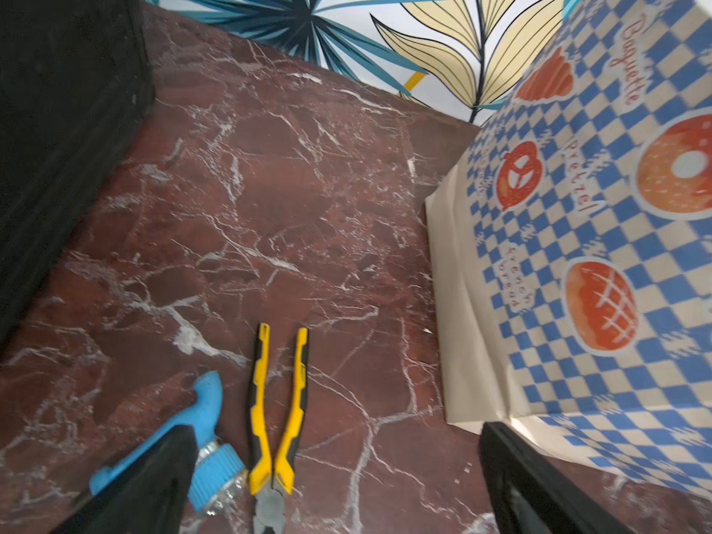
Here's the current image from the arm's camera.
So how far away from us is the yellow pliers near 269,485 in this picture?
228 millimetres
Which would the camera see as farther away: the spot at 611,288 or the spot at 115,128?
the spot at 115,128
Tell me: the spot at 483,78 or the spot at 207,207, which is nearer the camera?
the spot at 207,207
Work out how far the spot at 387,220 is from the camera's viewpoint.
406 millimetres
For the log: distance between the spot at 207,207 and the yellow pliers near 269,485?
257 millimetres
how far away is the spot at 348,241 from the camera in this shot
368 millimetres
